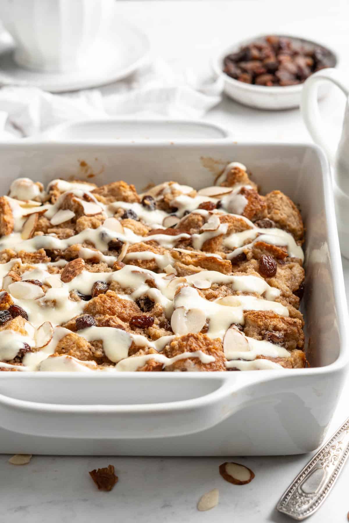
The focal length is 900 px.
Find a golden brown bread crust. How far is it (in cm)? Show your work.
Pixel: (284, 213)
Opposite edges: (269, 192), (302, 239)
Size in the image = sqrt((302 - 269)^2 + (239 - 192)^2) = 57 px
Physical size: about 3.6 cm
Distance = focal length * physical size / size in the image = 900 * 3.6 / 57 = 56.8 cm
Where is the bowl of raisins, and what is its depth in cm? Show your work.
Pixel: (271, 70)
Opposite edges: (217, 75), (337, 62)
Size in the image = sqrt((337 - 217)^2 + (75 - 62)^2) = 121 px
Physical size: about 9.9 cm
Distance = focal length * physical size / size in the image = 900 * 9.9 / 121 = 73.6 cm
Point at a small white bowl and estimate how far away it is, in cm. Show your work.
Pixel: (262, 91)
Opposite edges: (215, 73), (328, 87)
Size in the image = sqrt((328 - 215)^2 + (87 - 73)^2) = 114 px
Physical size: about 9.3 cm
Distance = focal length * physical size / size in the image = 900 * 9.3 / 114 = 73.4 cm
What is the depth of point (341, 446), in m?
0.48
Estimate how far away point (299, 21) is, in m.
0.90
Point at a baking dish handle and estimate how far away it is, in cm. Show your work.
Pixel: (133, 130)
Opposite edges: (24, 138), (225, 130)
Size in the image = sqrt((225 - 24)^2 + (138 - 130)^2) = 201 px
Physical size: about 14.8 cm
Distance = focal length * physical size / size in the image = 900 * 14.8 / 201 = 66.3 cm
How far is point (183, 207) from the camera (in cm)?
57.9
